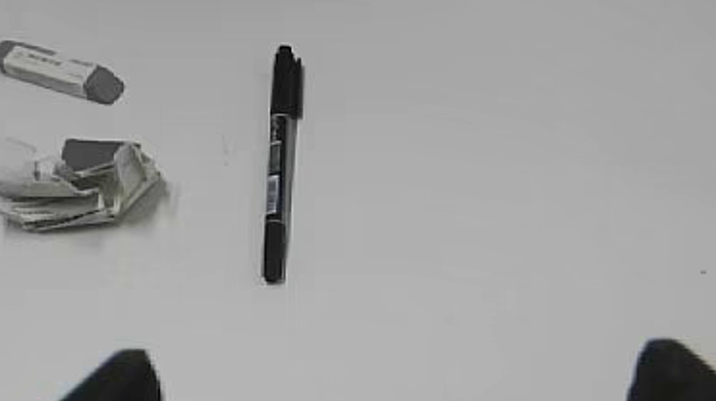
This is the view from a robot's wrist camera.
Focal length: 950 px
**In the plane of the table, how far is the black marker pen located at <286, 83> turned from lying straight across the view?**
approximately 90°

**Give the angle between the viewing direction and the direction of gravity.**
approximately 39°

